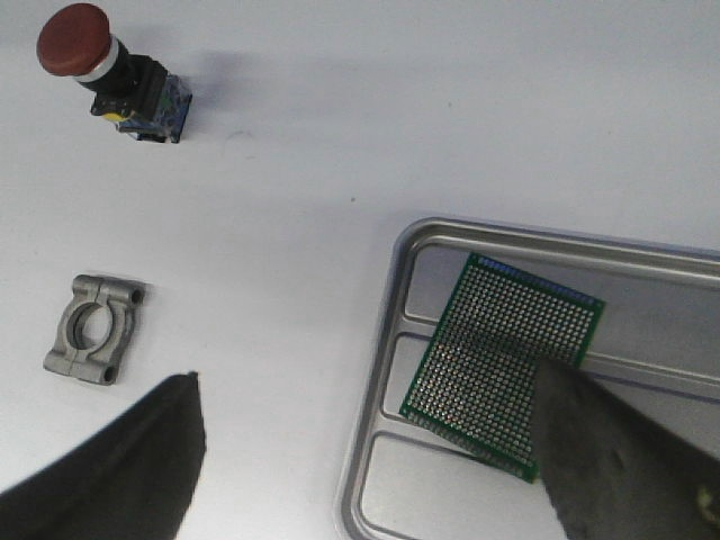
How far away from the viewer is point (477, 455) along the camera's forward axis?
231 millimetres

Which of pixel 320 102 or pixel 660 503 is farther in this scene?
pixel 320 102

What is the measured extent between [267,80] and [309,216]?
91 millimetres

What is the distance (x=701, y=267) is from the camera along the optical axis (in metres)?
0.228

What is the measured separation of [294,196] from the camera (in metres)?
0.293

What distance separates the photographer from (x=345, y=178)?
289mm

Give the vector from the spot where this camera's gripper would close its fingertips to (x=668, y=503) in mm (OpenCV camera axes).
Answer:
(35, -2, -48)

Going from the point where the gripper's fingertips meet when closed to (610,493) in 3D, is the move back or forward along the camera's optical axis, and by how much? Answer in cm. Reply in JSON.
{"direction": "back", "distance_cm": 3.2}

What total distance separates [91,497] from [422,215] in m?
0.216

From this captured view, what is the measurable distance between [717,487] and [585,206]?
199 mm

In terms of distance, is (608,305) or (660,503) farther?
(608,305)

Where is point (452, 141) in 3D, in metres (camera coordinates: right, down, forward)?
(0.048, -0.058, 0.279)

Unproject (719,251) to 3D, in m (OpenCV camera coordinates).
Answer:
(0.148, -0.002, 0.229)

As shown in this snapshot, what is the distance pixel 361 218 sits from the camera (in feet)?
0.917

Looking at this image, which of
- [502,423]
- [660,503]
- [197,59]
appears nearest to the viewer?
[660,503]

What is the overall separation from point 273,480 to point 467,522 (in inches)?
3.42

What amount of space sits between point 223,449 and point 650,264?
20.8 cm

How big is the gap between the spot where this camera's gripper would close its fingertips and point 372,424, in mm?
136

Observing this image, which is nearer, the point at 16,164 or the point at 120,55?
the point at 120,55

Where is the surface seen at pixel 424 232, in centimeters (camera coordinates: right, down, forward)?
(3.2, -1.2, 26.2)

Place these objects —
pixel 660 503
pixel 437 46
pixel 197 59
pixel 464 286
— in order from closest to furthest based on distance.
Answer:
pixel 660 503 → pixel 464 286 → pixel 437 46 → pixel 197 59

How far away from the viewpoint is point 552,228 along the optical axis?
0.251 m

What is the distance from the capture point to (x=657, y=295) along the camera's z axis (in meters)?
0.232

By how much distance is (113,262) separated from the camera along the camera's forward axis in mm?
310

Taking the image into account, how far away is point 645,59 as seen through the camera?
266 millimetres

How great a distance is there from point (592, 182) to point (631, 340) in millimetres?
73

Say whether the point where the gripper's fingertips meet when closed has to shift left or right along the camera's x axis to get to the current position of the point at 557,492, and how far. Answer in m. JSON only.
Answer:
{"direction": "right", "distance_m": 0.035}
